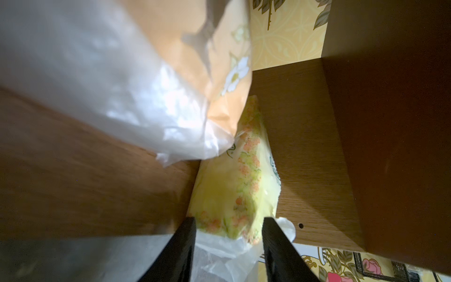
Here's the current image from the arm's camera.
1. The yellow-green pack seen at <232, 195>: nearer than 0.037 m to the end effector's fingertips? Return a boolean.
true
